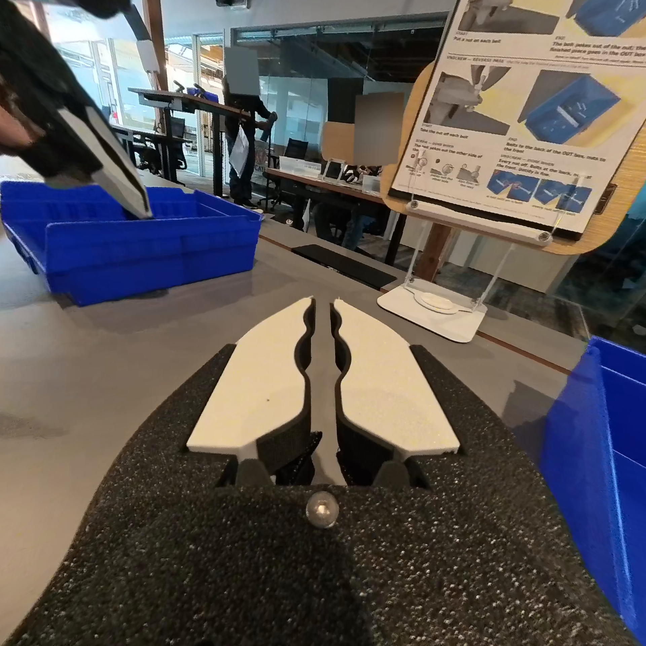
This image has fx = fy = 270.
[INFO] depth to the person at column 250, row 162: 324 centimeters
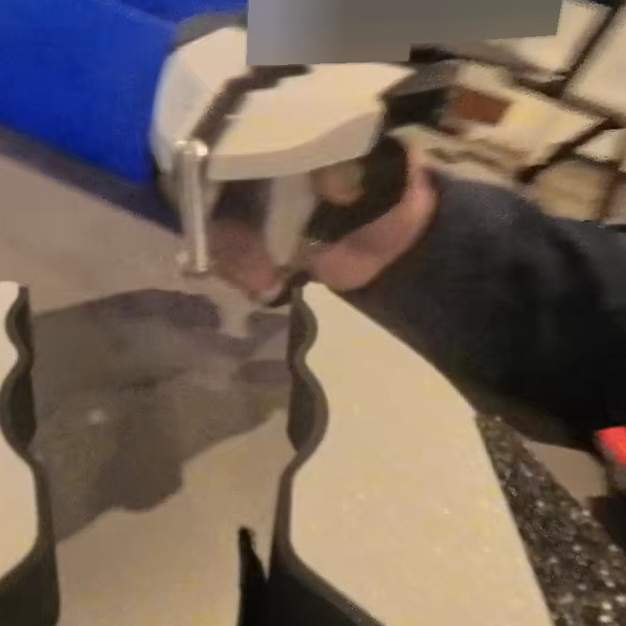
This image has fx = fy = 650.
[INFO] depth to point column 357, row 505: 8 centimeters
